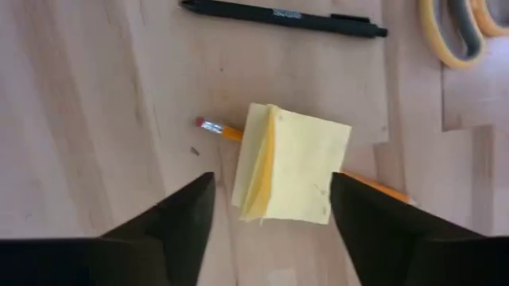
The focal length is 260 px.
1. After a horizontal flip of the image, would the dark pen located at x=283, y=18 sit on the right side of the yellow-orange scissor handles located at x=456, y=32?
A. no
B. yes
B
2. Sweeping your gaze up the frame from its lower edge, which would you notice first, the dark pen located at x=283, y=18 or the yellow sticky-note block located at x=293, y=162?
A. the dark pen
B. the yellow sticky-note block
B
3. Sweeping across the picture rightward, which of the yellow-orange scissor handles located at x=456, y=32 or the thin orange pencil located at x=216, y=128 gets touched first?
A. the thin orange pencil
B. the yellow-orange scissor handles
A
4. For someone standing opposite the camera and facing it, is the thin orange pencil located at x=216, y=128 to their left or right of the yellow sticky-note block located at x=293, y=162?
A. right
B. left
A
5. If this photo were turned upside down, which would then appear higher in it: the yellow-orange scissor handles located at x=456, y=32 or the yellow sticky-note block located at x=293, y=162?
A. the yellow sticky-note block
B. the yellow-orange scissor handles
A
